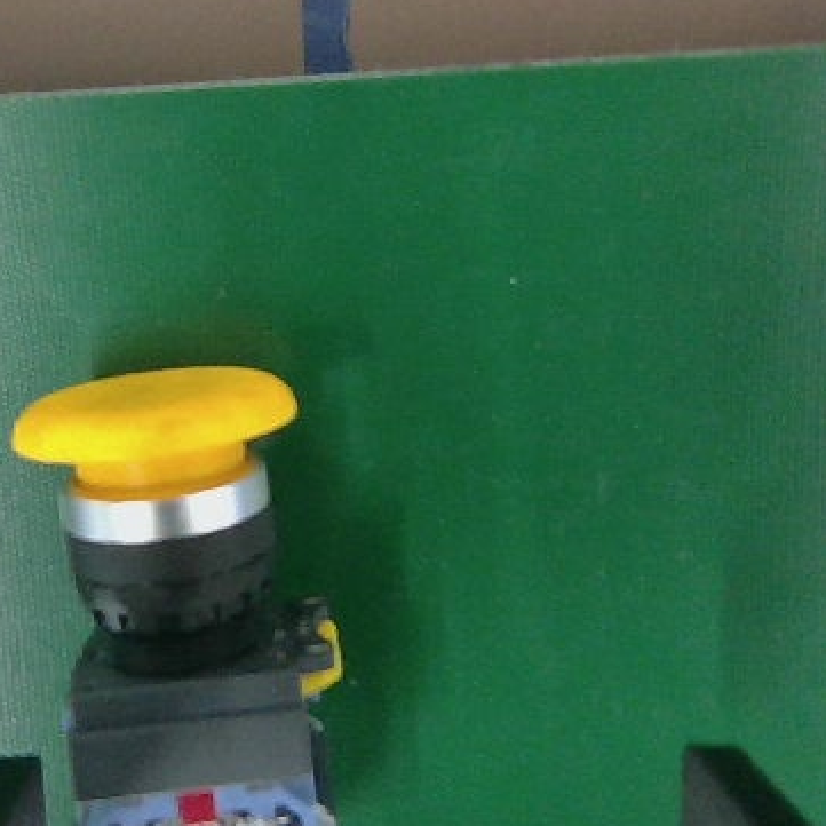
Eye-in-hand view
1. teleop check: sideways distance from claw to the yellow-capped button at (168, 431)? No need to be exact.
3cm to the left.
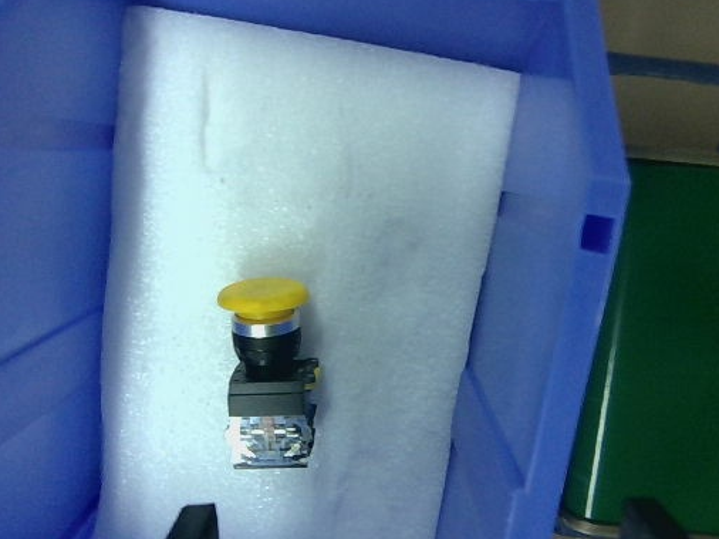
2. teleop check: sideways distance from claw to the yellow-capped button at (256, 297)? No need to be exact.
6cm to the left.
